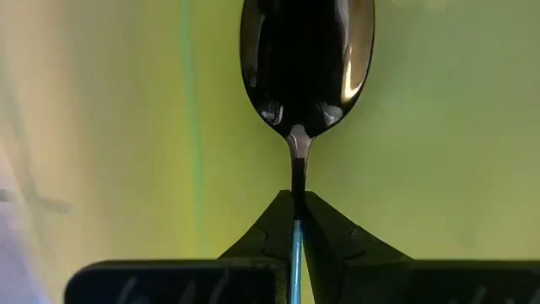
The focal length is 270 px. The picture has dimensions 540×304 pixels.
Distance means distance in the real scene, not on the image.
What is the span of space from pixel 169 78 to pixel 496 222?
13.6cm

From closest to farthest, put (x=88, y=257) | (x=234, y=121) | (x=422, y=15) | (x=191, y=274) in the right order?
(x=191, y=274) < (x=422, y=15) < (x=234, y=121) < (x=88, y=257)

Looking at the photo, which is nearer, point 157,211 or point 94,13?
point 94,13

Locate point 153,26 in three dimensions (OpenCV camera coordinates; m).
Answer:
(-0.042, -0.045, 0.096)

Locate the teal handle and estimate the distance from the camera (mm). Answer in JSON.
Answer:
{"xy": [296, 187], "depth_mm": 96}

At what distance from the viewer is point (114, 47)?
101mm

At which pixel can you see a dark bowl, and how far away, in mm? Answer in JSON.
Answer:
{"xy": [305, 59], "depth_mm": 81}

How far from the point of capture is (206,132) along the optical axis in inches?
4.27

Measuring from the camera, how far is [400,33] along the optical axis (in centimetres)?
8.8

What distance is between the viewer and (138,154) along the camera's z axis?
0.117 meters

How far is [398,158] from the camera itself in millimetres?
102

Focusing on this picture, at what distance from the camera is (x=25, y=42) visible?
0.359 feet

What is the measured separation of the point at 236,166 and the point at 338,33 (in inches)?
2.46

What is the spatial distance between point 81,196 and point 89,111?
0.048 metres

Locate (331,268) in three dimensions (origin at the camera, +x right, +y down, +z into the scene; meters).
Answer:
(0.014, 0.028, 0.066)

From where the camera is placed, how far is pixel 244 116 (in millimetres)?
105

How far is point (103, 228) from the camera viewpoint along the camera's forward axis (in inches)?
5.51

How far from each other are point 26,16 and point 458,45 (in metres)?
0.157
